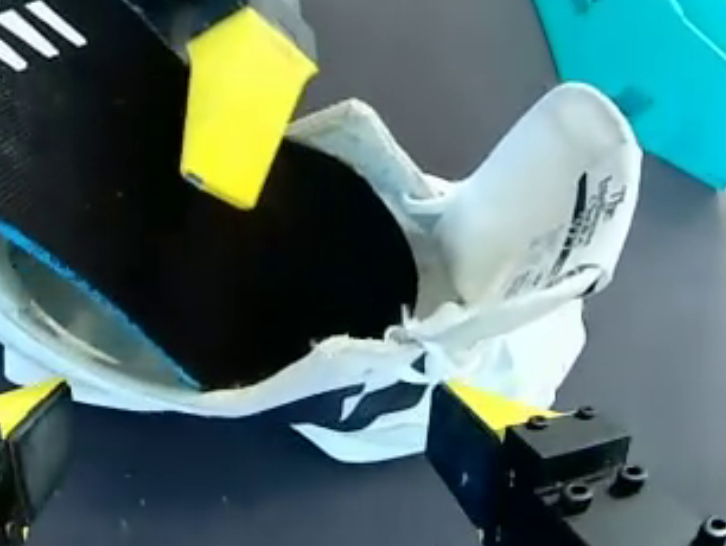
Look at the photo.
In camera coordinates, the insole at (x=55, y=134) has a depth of 73 mm.
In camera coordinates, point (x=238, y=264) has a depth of 114 mm.
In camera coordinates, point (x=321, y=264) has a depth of 143 mm.
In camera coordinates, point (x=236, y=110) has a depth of 98 mm.
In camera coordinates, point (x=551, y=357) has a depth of 227 mm.
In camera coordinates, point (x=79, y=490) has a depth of 177 mm.
